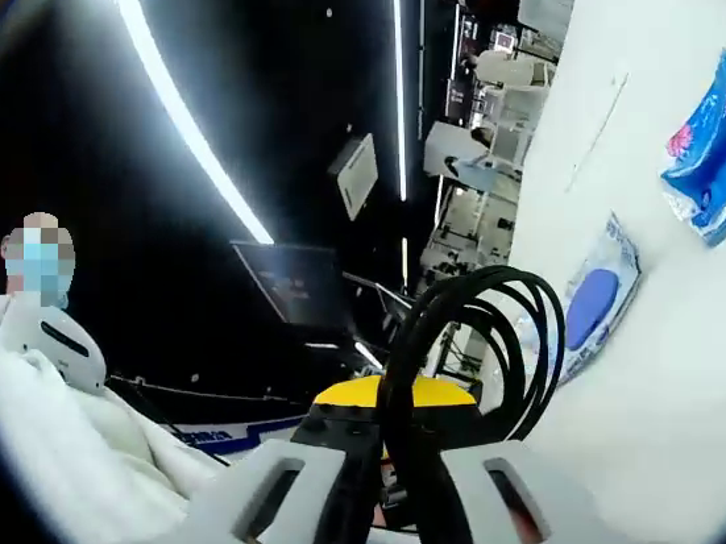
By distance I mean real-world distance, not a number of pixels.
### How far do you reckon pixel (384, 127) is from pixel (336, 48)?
1.77 meters

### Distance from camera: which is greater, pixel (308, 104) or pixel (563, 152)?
pixel (308, 104)

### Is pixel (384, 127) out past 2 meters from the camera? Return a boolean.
true

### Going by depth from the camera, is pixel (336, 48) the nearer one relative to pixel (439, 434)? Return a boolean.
false

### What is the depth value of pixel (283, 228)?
2.98 meters

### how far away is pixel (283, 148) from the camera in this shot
2.46 meters

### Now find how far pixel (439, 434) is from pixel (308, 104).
3.01 meters

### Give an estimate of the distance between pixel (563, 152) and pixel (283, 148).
2.51 meters

